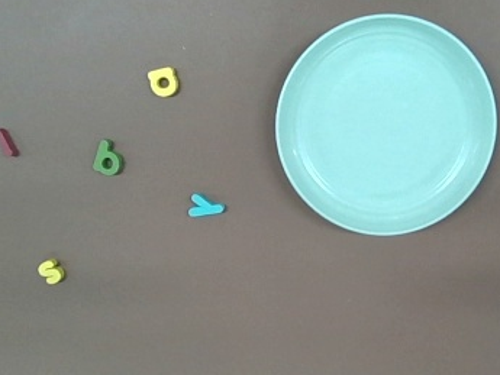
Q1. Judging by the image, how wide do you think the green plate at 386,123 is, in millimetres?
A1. 200 mm wide.

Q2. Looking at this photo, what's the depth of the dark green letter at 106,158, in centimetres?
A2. The dark green letter at 106,158 sits about 54.8 cm away.

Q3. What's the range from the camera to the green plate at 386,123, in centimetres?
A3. About 52.5 cm from the camera.

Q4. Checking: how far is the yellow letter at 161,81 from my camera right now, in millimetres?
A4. Its depth is about 526 mm.

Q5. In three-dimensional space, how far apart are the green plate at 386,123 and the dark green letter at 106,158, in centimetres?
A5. That's roughly 27.4 cm.

